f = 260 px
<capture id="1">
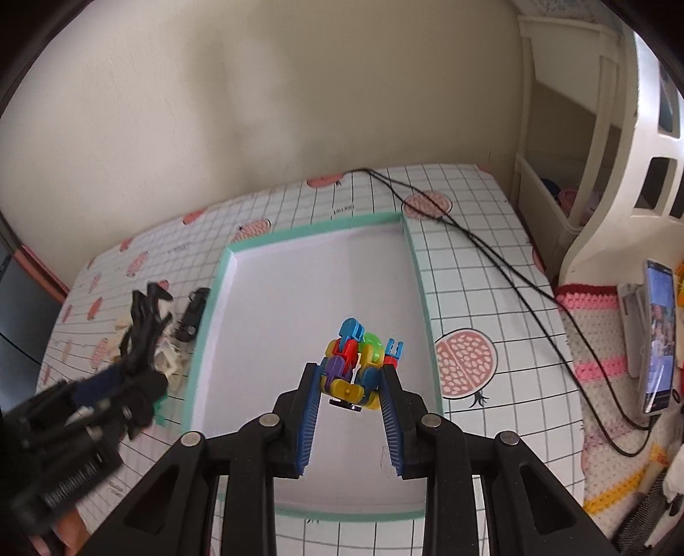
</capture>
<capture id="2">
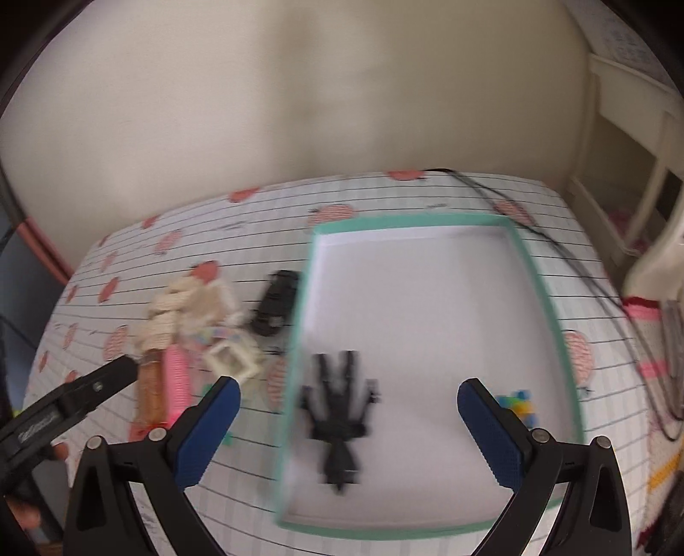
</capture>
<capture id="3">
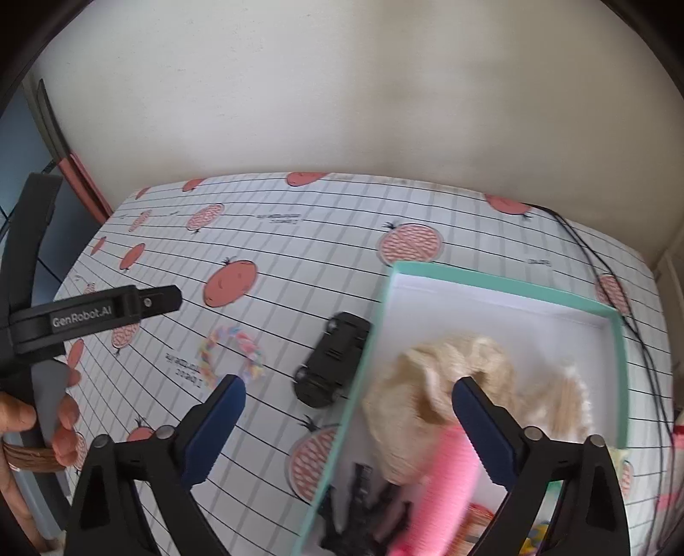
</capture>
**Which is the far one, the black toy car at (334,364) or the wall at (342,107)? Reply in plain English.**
Looks like the wall.

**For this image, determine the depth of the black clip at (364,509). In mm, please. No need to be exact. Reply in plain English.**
132 mm from the camera.

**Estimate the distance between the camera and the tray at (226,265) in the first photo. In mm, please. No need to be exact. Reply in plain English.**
Roughly 325 mm.

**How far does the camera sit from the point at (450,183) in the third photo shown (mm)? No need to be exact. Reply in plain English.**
Approximately 343 mm.

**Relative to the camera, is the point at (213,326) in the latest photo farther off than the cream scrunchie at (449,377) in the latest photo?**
Yes.

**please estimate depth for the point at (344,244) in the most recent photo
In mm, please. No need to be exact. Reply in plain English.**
Somewhere near 287 mm.

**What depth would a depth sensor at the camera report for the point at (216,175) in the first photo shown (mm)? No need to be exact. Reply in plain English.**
427 mm from the camera.

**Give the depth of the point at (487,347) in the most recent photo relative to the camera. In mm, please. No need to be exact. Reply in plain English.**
Its depth is about 171 mm.

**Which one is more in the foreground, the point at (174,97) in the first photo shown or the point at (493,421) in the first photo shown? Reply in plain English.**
That's the point at (493,421) in the first photo shown.

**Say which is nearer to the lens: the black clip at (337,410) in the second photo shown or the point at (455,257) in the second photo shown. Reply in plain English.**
The black clip at (337,410) in the second photo shown is closer to the camera.

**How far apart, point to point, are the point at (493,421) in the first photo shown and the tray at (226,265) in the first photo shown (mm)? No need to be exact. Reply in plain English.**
I get 352 mm.

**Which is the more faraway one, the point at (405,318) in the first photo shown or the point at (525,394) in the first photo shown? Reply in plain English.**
The point at (405,318) in the first photo shown.

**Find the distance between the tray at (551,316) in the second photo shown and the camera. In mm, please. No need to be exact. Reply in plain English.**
It's about 191 mm away.

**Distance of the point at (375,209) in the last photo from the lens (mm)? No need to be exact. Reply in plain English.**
Approximately 313 mm.

